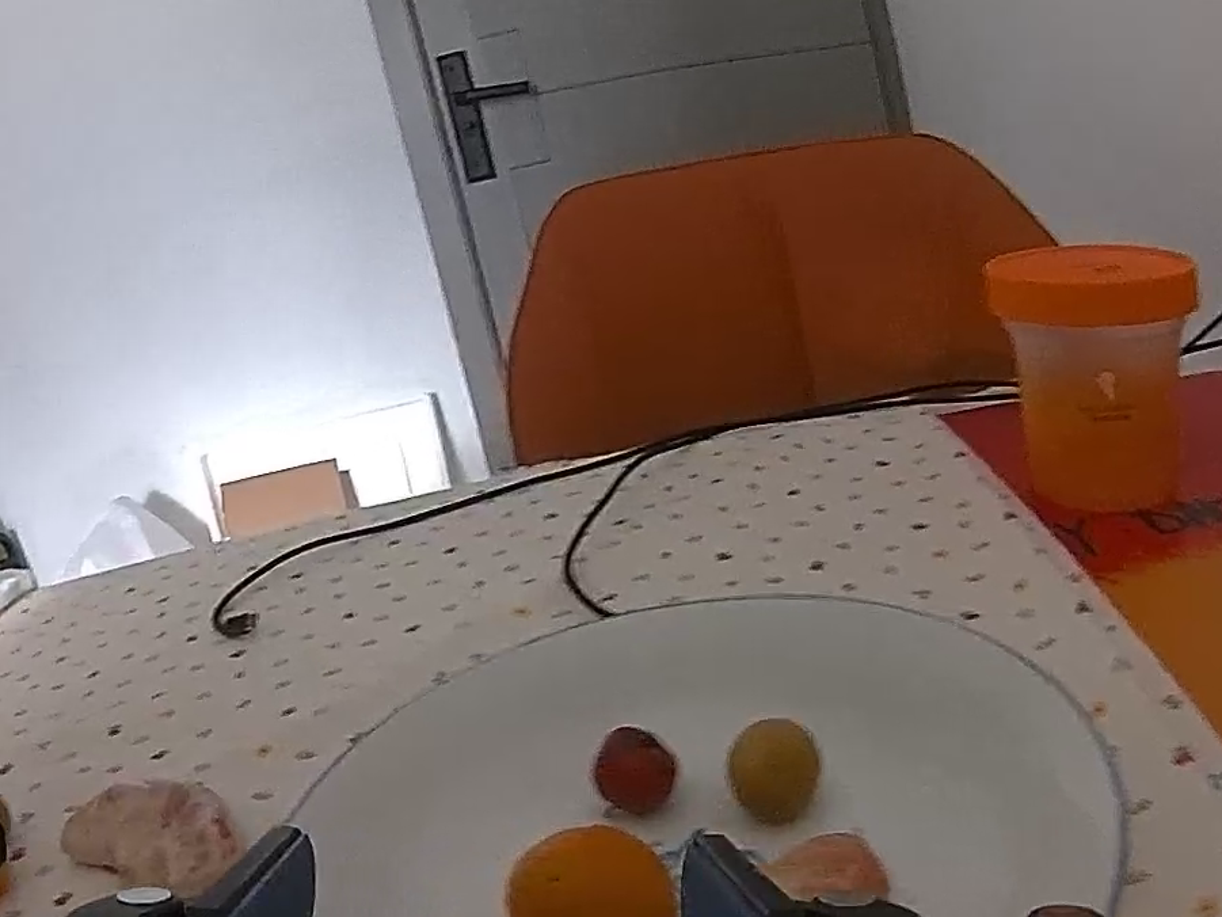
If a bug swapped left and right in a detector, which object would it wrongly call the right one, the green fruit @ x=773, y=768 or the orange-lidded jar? the green fruit
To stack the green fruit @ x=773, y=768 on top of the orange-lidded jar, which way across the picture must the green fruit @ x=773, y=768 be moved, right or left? right
